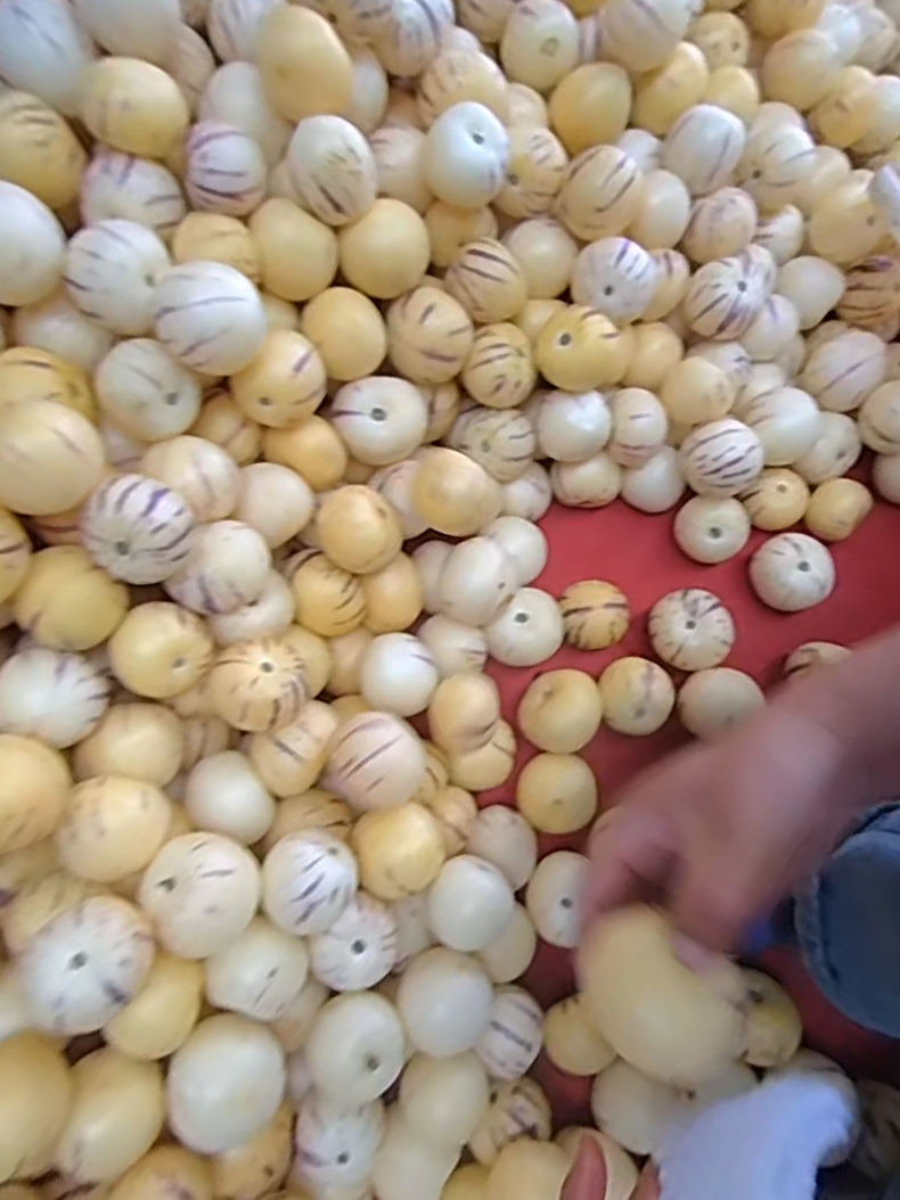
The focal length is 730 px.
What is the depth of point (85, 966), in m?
0.301
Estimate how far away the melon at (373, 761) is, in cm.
40.7
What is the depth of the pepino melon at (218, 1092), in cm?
36.0
